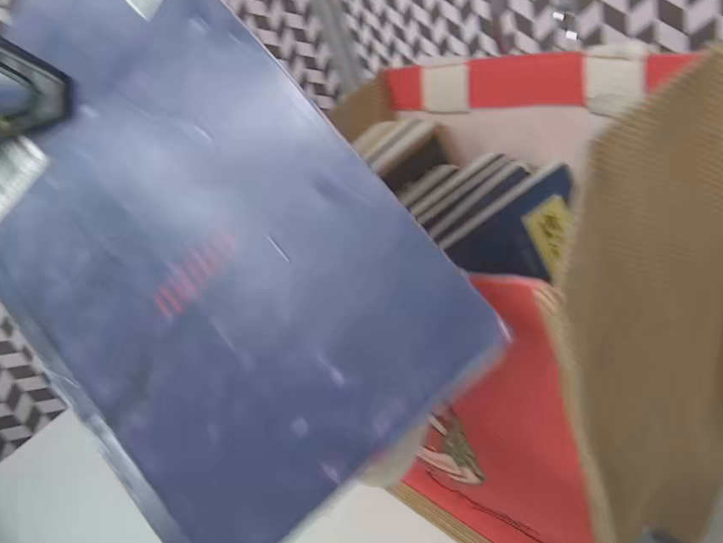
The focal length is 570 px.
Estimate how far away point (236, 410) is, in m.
0.205
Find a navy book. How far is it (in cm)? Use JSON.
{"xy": [254, 325], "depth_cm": 20.5}
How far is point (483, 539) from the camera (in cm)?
35.0
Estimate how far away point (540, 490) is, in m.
0.268
